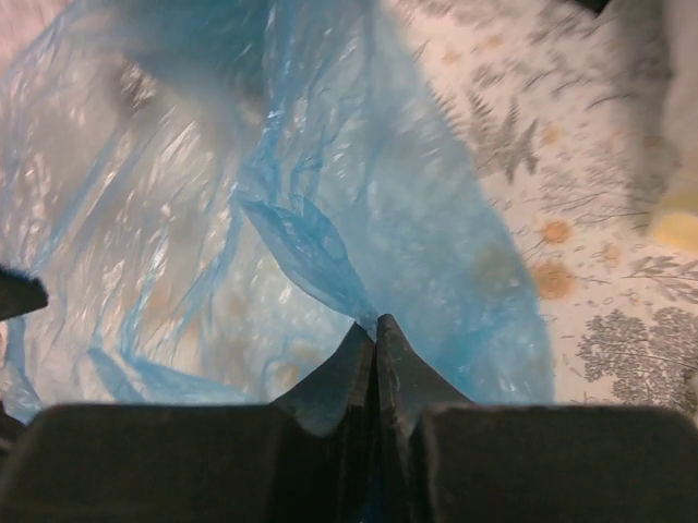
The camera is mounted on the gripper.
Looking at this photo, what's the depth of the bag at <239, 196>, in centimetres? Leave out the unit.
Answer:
40.5
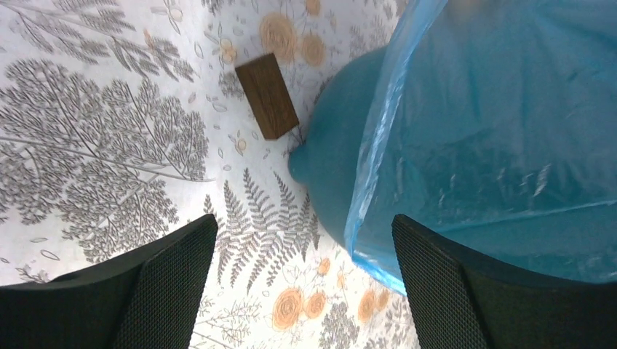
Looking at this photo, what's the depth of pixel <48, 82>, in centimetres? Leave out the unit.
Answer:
15.1
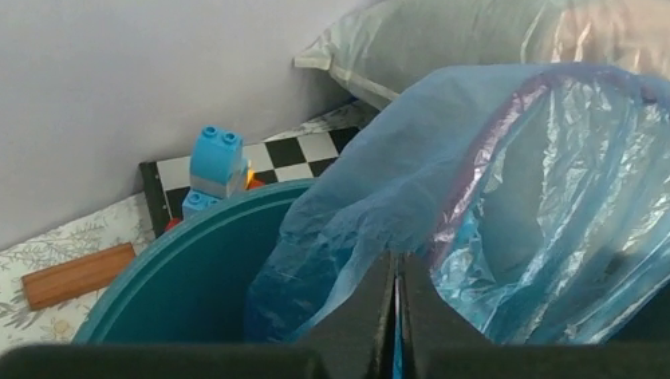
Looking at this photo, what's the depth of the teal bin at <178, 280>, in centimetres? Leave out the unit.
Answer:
29.9
